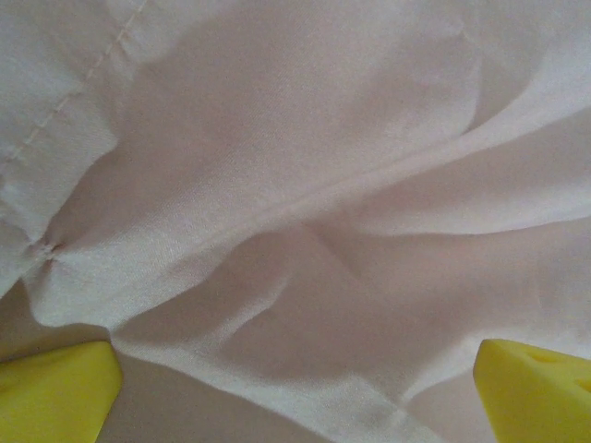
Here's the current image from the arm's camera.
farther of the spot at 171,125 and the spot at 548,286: the spot at 548,286
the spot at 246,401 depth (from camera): 10.9 centimetres
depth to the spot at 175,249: 9.5 centimetres
